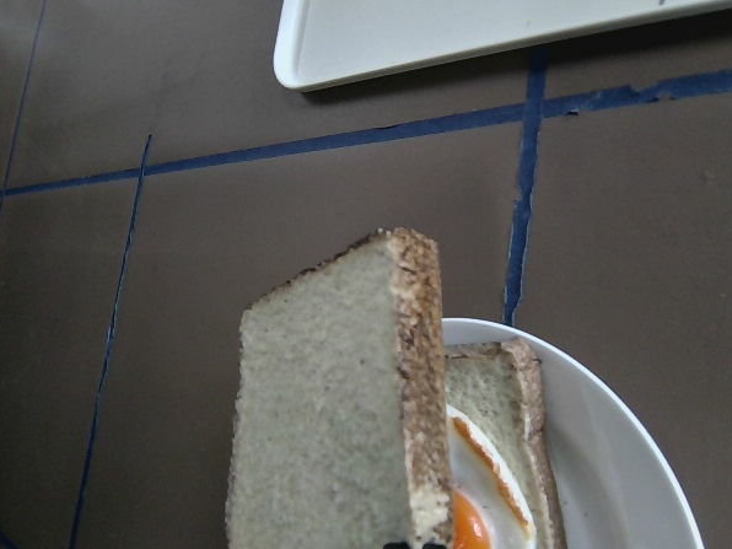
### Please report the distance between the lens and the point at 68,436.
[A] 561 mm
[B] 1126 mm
[A]

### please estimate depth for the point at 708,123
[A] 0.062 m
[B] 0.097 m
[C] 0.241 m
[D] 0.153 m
[C]

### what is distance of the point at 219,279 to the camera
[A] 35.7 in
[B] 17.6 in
[B]

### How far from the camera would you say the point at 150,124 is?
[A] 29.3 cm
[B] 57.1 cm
[B]

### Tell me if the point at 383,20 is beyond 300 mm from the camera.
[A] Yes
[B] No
[A]

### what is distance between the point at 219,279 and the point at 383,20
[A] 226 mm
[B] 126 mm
[A]

